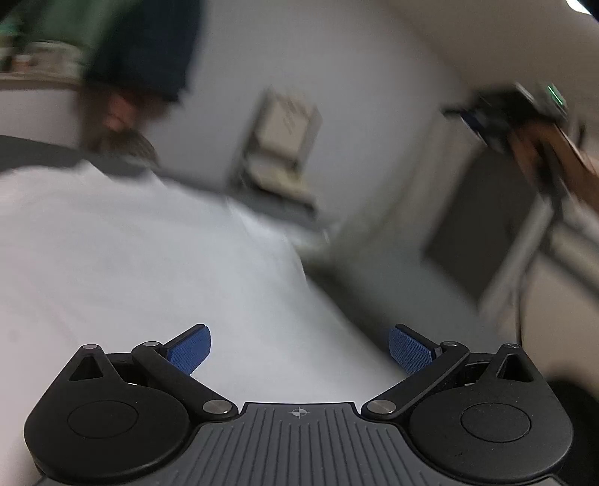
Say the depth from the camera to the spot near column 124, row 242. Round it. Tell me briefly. Depth: 26 centimetres.
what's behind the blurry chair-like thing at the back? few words a pale wall
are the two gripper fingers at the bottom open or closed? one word open
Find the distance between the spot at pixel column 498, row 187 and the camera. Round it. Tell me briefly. 201 centimetres, roughly.
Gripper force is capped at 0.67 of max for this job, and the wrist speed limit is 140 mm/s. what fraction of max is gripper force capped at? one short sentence Gripper force is capped at 0.67 of max.
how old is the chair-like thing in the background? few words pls can't tell from the photo
